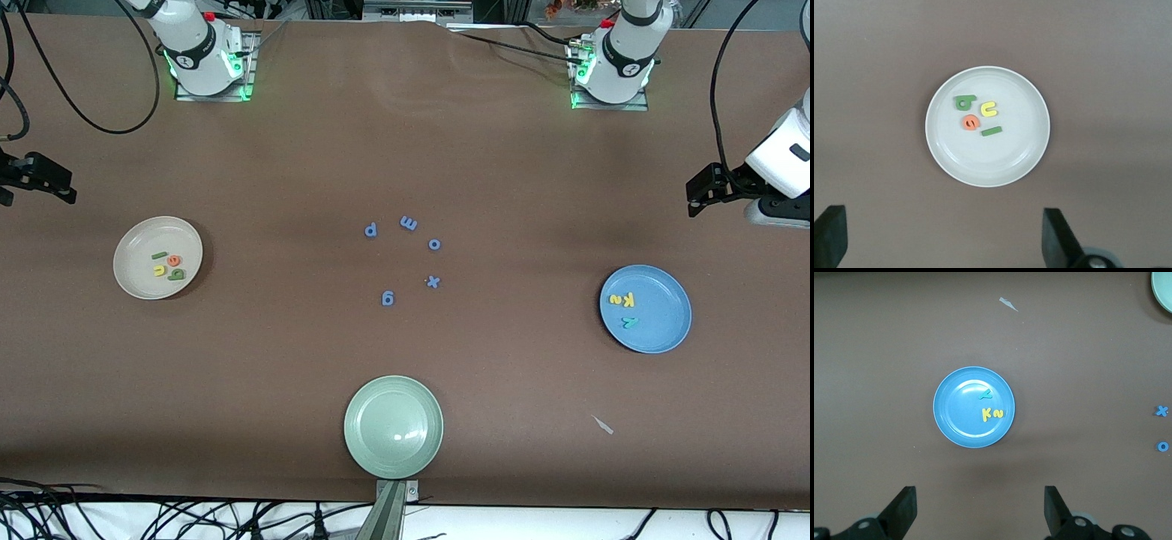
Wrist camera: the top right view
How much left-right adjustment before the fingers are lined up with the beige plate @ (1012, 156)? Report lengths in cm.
Best guess: 8.6 centimeters right.

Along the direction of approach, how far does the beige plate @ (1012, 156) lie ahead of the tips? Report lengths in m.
0.383 meters along the approach axis.

